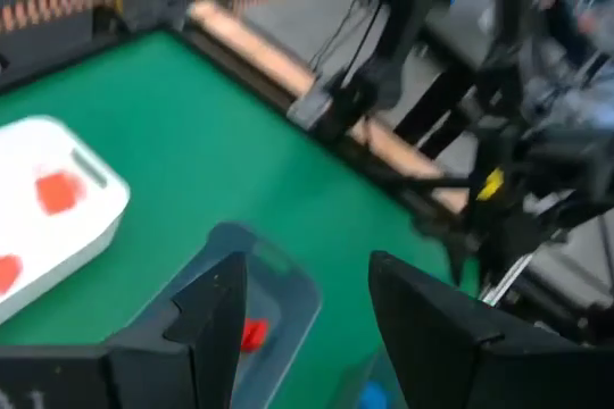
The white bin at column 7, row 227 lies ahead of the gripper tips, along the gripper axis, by 25.3 centimetres.
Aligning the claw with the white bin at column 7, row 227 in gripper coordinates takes 28.7 centimetres left and 9.4 centimetres down.
